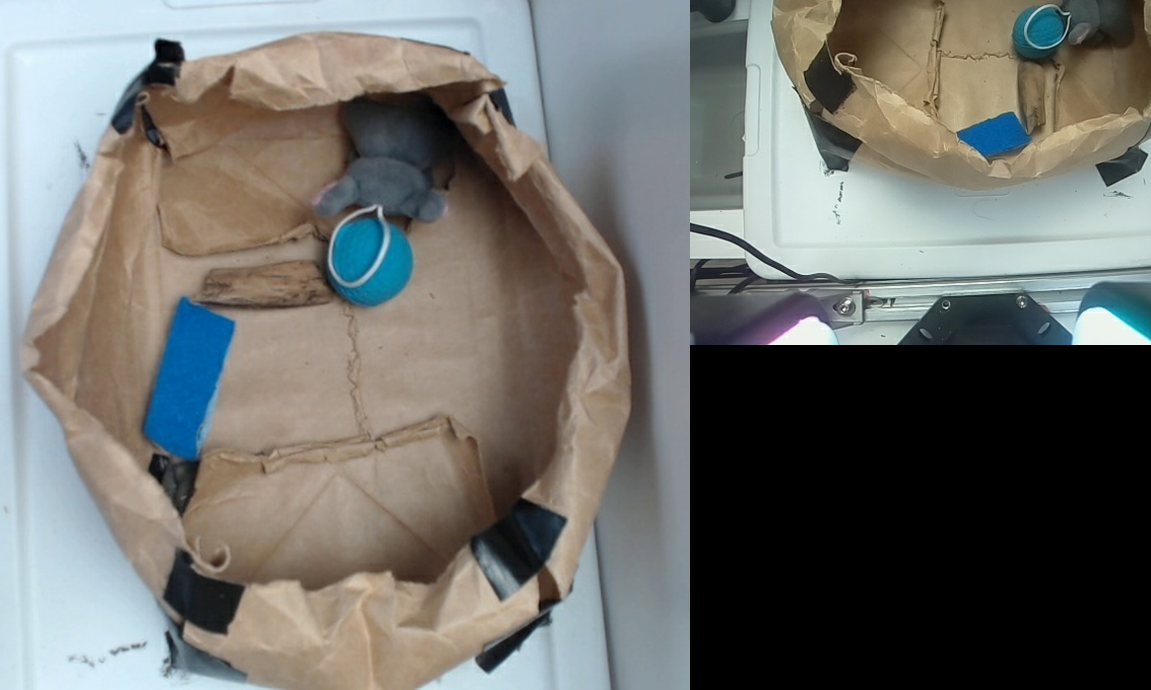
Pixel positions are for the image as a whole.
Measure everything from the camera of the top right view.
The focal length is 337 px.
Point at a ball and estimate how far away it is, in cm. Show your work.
Location: (1038, 28)
Opposite edges: (1041, 6), (1041, 60)
Size in the image = 60 - 6 = 54 px
Physical size ~ 4.0 cm
Depth = focal length * physical size / size in the image = 337 * 4.0 / 54 = 25.0 cm
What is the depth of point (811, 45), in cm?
17.3
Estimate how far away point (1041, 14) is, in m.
0.248
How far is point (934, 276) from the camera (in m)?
0.281
